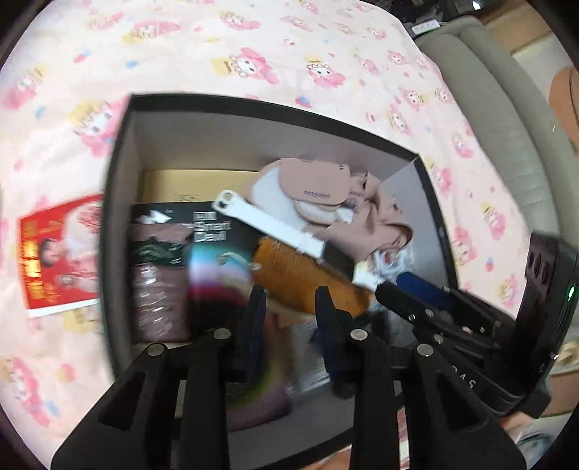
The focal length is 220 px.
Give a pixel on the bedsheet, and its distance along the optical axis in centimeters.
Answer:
(253, 54), 26.9 centimeters

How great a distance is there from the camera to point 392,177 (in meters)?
0.271

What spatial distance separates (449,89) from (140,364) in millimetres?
1185

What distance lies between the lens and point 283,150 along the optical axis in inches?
7.69

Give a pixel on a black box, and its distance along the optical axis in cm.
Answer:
(203,224), 16.5 cm

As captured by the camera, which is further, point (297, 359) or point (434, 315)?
point (297, 359)

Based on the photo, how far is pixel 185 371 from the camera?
66 mm

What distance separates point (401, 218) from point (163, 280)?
0.795ft

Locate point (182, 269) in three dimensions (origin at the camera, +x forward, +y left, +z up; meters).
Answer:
(0.149, 0.077, -0.024)

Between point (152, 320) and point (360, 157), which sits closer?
point (152, 320)

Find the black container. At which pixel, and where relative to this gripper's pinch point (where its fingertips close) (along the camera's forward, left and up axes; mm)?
(119, 152), offset (-22, 111, 91)

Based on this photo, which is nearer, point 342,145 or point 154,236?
point 154,236

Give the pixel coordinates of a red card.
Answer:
(58, 257)

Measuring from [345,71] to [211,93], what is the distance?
0.309 m

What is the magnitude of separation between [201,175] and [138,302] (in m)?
0.126

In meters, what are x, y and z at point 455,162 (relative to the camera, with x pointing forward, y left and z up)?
(0.413, -0.410, 0.185)

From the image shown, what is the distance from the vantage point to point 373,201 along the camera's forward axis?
239 millimetres

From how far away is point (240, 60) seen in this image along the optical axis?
255 millimetres

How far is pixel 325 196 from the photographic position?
0.685 feet

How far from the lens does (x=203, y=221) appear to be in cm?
16.6

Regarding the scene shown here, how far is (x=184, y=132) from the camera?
144 mm
